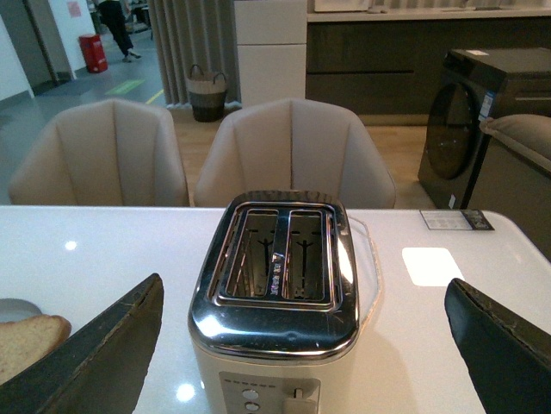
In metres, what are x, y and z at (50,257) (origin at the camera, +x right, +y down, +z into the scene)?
(-0.431, 0.089, 0.650)

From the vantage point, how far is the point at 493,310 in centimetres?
8.3

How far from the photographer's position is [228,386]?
11.52 inches

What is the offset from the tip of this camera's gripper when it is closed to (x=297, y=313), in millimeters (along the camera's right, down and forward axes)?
(11, 65, 193)

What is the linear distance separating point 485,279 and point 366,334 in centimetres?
25.9

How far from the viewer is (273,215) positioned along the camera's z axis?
428 mm

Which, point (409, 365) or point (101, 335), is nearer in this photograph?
point (101, 335)

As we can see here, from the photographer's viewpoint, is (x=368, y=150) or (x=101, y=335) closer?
(x=101, y=335)

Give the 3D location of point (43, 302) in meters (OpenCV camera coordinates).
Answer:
(-0.379, 0.150, 0.555)

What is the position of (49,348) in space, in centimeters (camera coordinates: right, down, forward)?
(-26.5, 16.1, 39.7)

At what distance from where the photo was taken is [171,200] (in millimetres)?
885

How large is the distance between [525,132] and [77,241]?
5.177 feet

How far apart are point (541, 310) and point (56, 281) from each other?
0.808 meters

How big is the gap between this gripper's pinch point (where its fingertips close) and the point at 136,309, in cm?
4.5

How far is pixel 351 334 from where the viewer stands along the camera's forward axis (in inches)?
10.98

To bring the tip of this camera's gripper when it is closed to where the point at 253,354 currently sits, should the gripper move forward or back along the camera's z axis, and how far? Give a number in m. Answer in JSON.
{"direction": "forward", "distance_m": 0.168}

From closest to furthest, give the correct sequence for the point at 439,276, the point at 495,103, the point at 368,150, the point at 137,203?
the point at 439,276 < the point at 368,150 < the point at 137,203 < the point at 495,103

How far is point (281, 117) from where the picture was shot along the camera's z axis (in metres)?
0.923

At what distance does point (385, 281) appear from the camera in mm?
587

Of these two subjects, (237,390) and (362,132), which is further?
(362,132)

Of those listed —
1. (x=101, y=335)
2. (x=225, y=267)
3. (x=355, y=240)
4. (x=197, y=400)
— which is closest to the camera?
(x=101, y=335)

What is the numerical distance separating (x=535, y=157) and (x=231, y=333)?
145.5 cm

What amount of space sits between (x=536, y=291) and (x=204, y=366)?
0.571 meters

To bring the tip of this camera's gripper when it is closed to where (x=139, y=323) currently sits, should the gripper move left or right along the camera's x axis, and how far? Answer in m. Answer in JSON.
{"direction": "left", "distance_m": 0.041}

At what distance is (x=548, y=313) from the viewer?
0.532 metres

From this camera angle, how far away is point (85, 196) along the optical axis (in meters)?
0.985

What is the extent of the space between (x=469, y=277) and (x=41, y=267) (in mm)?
773
